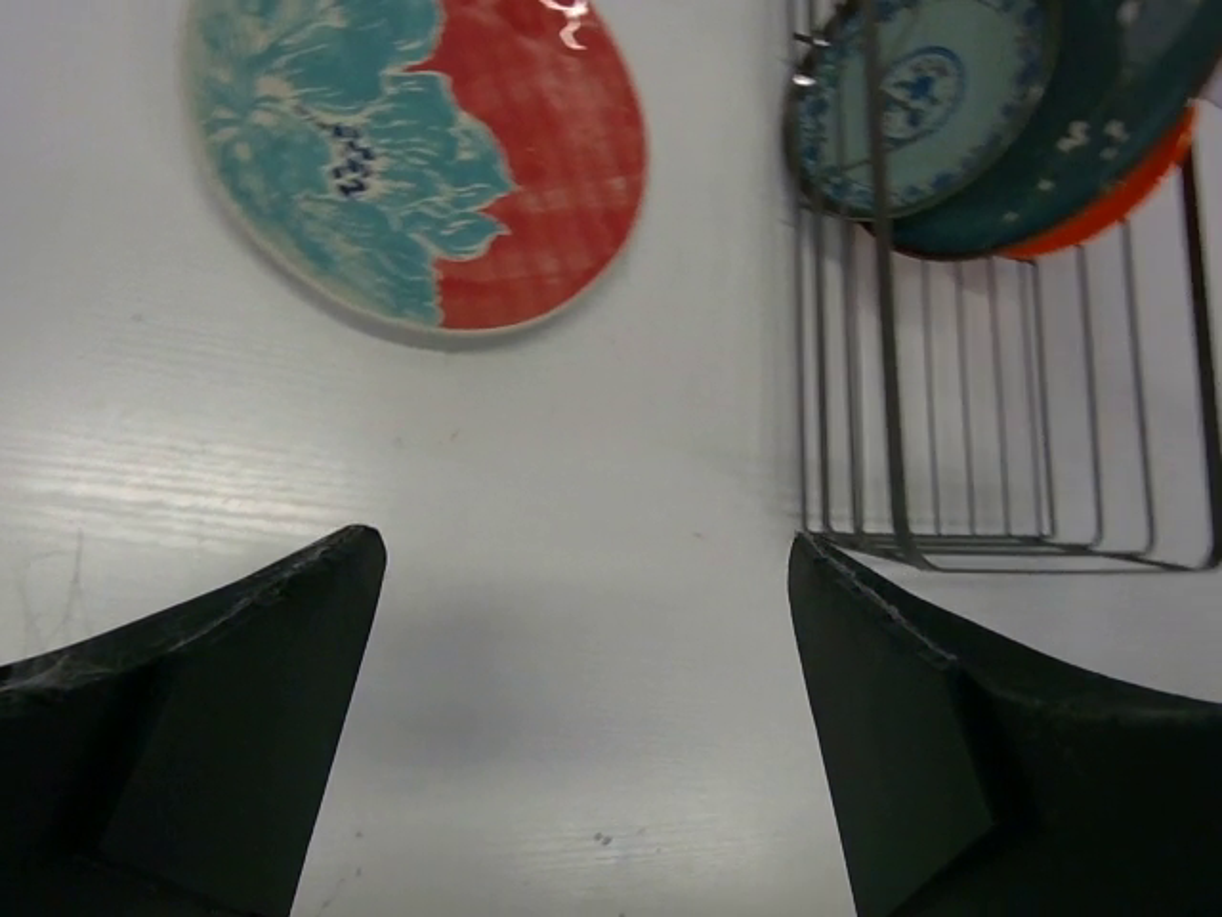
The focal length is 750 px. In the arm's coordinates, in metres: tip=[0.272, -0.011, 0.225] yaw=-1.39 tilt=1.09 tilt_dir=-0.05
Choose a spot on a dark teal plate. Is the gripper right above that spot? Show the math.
Dark teal plate: at (1089, 134)
Spot straight below the gripper: (413, 567)
Offset right in the picture ≈ 0.272 m
Offset up in the picture ≈ 0.200 m
Picture right, in the arm's axes = (cos(yaw), sin(yaw)) = (cos(-1.39), sin(-1.39)) = (0.180, -0.984)
Picture up, in the arm's axes = (-sin(yaw), cos(yaw)) = (0.984, 0.180)
Move = offset right × picture right + offset up × picture up = 0.272 × (0.180, -0.984) + 0.200 × (0.984, 0.180) = (0.246, -0.232) m
New position = tip + move = (0.272, -0.011) + (0.246, -0.232) = (0.518, -0.243) m
Distance to move = √(0.246² + (-0.232)²) = 0.338 m
Lined up (within 0.02 m)? 0.338 ≥ 0.02, so no
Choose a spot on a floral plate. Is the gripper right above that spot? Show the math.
Floral plate: at (917, 86)
Spot straight below the gripper: (413, 567)
Offset right in the picture ≈ 0.240 m
Offset up in the picture ≈ 0.259 m
Picture right, in the arm's axes = (cos(yaw), sin(yaw)) = (cos(-1.39), sin(-1.39)) = (0.180, -0.984)
Picture up, in the arm's axes = (-sin(yaw), cos(yaw)) = (0.984, 0.180)
Move = offset right × picture right + offset up × picture up = 0.240 × (0.180, -0.984) + 0.259 × (0.984, 0.180) = (0.298, -0.190) m
New position = tip + move = (0.272, -0.011) + (0.298, -0.190) = (0.570, -0.201) m
Distance to move = √(0.298² + (-0.190)²) = 0.353 m
Lined up (within 0.02 m)? 0.353 ≥ 0.02, so no
